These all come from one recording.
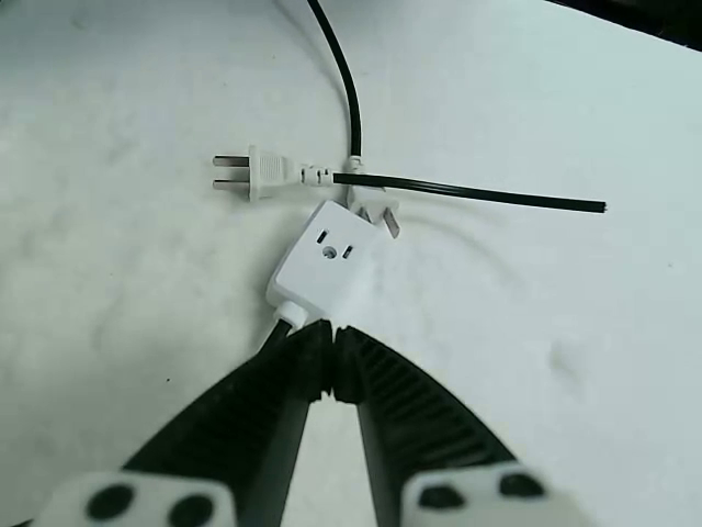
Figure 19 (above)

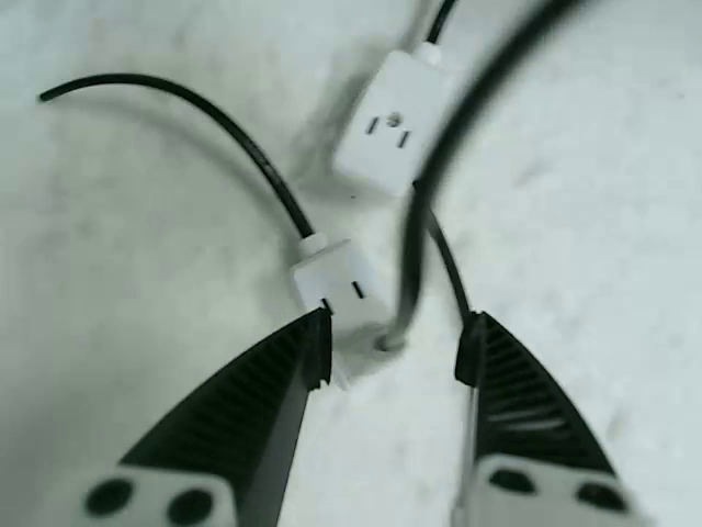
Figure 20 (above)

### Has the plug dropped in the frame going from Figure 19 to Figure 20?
no

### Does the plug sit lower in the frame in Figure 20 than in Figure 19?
no

